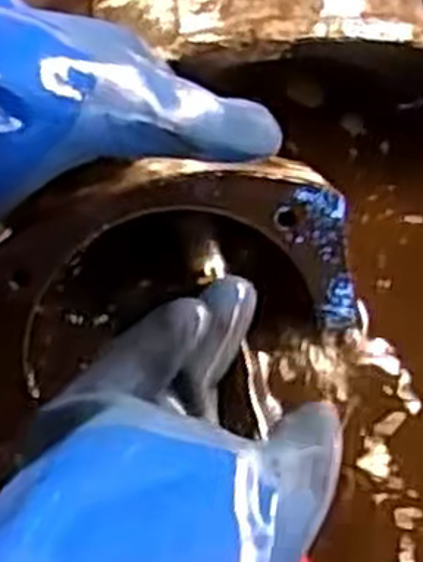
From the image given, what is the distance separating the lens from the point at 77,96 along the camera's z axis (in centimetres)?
37.8

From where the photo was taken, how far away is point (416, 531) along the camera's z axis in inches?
17.23

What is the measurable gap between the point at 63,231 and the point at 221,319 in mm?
72

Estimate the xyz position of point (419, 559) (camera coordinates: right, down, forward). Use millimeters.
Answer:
(81, 107, 433)

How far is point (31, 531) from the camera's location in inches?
12.34

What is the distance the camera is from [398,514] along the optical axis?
440 millimetres

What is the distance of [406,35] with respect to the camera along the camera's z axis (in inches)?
19.67

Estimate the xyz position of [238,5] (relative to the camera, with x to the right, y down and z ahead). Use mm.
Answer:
(12, -127, 491)

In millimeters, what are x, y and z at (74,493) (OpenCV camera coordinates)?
(-39, 60, 327)

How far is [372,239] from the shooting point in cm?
50.4

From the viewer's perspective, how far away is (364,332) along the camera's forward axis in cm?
47.8

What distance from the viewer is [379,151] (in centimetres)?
53.4

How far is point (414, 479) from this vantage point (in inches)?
17.63

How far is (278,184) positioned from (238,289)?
0.160 ft
